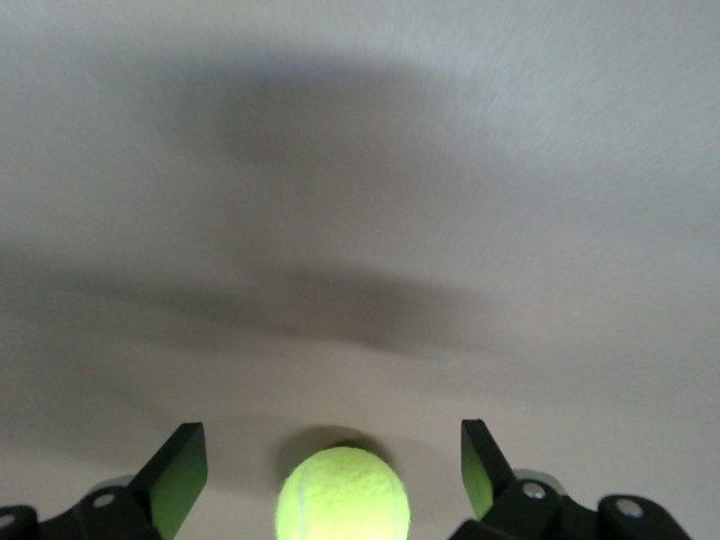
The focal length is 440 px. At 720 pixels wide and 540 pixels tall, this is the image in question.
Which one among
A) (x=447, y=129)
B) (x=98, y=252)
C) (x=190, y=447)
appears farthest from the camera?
(x=98, y=252)

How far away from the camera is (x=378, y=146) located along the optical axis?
0.601 ft

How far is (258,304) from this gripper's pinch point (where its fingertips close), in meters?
0.078

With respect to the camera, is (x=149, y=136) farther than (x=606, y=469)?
No

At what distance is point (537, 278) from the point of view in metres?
0.203

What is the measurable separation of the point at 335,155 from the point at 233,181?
0.047 m

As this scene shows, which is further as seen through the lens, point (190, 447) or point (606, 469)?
point (606, 469)

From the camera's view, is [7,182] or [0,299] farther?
[0,299]

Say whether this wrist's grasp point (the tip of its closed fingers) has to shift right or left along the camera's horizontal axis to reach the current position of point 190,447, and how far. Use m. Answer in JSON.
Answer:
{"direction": "left", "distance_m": 0.044}

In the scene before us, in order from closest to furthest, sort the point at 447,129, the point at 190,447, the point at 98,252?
1. the point at 190,447
2. the point at 447,129
3. the point at 98,252

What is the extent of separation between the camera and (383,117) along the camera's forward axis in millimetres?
179

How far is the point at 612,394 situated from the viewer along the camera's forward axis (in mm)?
226

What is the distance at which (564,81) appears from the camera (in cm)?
17.1

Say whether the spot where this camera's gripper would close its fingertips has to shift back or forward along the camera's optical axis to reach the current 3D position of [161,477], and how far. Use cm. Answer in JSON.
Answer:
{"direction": "back", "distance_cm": 4.7}

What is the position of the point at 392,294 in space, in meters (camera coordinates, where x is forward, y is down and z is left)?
(0.209, 0.011, -0.014)

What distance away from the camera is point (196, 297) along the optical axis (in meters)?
0.214

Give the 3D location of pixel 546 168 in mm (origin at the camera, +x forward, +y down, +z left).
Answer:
(184, -44, -78)

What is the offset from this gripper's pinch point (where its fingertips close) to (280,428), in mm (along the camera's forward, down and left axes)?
(80, 28, 35)

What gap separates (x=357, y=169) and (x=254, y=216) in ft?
0.168

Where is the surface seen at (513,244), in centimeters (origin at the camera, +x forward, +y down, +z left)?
(19.7, -1.2, -6.8)

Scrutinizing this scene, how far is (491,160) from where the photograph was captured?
0.601 feet

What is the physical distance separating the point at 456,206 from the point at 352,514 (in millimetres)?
152

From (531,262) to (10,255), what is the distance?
0.249 metres

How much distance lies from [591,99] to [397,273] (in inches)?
4.23

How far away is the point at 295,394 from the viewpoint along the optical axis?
0.235 meters

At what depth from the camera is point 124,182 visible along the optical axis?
0.193 meters

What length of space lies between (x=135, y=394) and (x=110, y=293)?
6.2 cm
